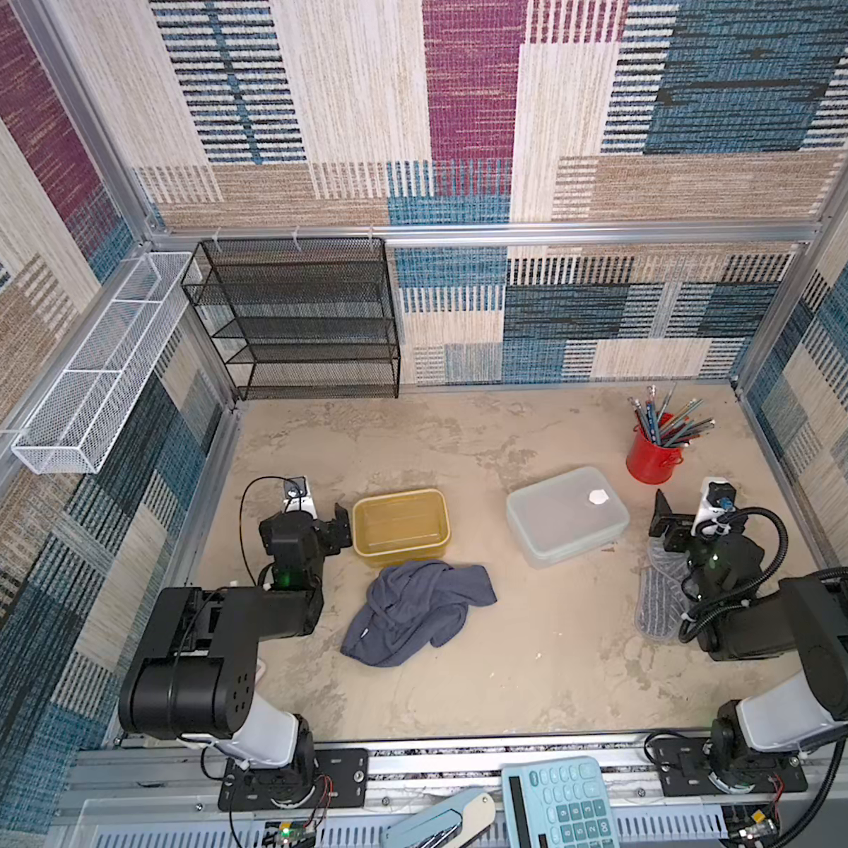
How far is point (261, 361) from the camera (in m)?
1.195
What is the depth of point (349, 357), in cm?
121.4
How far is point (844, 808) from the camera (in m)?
0.720
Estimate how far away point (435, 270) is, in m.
1.044
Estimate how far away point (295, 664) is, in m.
0.855
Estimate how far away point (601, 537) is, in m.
0.920
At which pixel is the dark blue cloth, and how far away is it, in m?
(405, 607), 0.861 m
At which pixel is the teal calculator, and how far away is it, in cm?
(543, 798), 71.5 cm
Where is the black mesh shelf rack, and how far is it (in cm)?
(280, 317), 111.3 cm
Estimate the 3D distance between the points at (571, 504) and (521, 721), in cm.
35.8
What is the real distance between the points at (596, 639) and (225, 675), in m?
0.605
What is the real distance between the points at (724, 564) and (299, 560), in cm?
56.5
